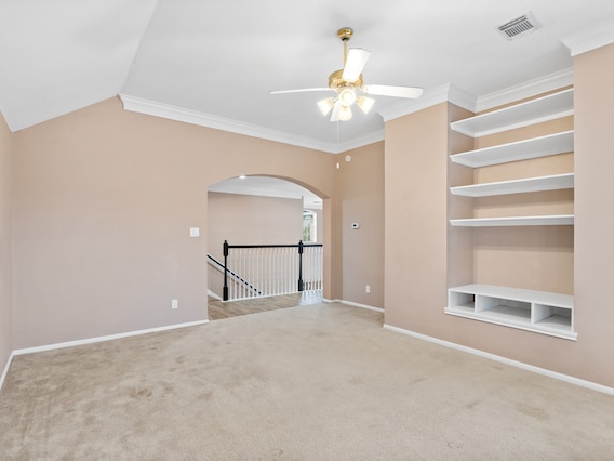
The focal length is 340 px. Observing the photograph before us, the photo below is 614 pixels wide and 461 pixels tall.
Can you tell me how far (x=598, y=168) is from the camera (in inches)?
113

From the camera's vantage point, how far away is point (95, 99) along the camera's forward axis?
147 inches

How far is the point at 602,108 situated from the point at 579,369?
2202 millimetres

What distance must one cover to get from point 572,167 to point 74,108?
5304 millimetres

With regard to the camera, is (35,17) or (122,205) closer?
(35,17)

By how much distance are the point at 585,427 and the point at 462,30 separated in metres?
3.04

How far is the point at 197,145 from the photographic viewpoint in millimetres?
4666

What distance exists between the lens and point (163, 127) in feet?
14.4

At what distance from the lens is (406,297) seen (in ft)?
14.2

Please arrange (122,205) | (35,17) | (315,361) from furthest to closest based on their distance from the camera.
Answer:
1. (122,205)
2. (315,361)
3. (35,17)

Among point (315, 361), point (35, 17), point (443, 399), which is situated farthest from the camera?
point (315, 361)

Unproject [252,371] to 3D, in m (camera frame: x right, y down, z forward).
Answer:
(-0.51, 1.31, 3.15)

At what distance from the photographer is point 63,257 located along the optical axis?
12.2ft

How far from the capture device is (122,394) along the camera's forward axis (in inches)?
105

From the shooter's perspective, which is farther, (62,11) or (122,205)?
(122,205)

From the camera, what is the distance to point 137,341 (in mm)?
3926

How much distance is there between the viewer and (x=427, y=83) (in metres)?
3.79

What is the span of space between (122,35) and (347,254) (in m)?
4.58

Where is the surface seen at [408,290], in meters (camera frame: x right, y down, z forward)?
(1.28, 0.76, 4.32)

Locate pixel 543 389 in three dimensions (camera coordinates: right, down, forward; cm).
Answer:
(196, 131, 285)

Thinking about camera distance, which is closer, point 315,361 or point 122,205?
point 315,361

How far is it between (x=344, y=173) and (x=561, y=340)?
13.3ft

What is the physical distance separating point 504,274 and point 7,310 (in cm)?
522
